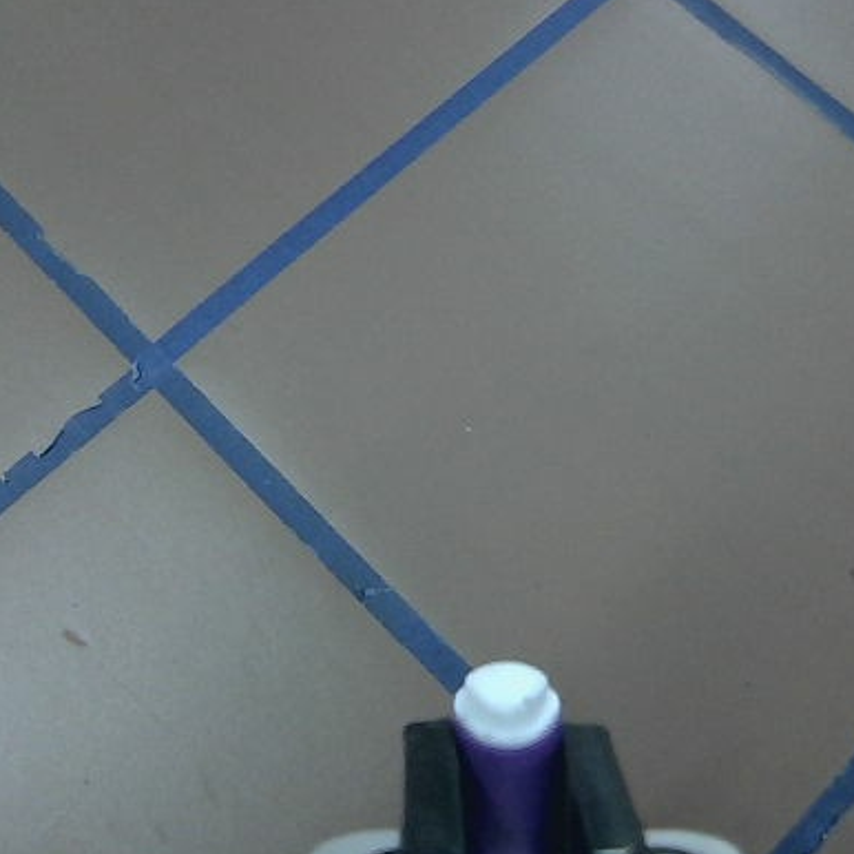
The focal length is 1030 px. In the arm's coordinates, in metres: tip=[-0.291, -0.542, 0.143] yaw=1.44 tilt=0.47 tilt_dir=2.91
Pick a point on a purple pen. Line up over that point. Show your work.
Purple pen: pixel (507, 810)
Spot straight below the gripper: (506, 787)
Error right in the image ≈ -0.001 m
Error up in the image ≈ -0.003 m
Image right, in the arm's axes = (cos(yaw), sin(yaw)) = (cos(1.44), sin(1.44)) = (0.130, 0.991)
Image up, in the arm's axes = (-sin(yaw), cos(yaw)) = (-0.991, 0.130)
Move = error right * image right + error up * image up = -0.001 * (0.130, 0.991) + (-0.003) * (-0.991, 0.130) = (0.003, -0.001) m
Goal = tip + move = (-0.291, -0.542) + (0.003, -0.001) = (-0.288, -0.543) m
Length of the move = sqrt(0.003^2 + (-0.001)^2) = 0.003 m
Already lined up (within 0.02 m)? 0.003 < 0.02, so yes
